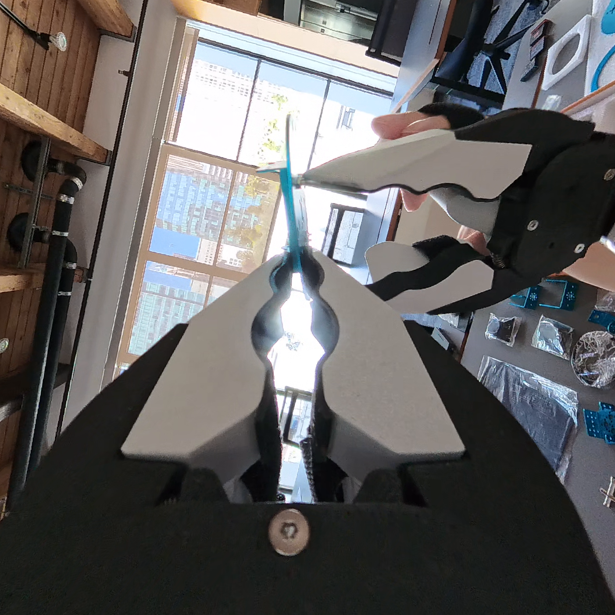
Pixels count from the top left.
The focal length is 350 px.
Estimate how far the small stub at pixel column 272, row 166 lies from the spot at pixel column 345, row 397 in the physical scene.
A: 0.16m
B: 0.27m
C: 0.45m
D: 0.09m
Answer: D
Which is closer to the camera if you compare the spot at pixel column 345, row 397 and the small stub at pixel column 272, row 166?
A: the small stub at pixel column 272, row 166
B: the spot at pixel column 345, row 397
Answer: B
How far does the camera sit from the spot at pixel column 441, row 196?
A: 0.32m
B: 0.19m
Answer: B
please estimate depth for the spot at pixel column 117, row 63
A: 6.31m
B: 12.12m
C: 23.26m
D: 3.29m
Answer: D
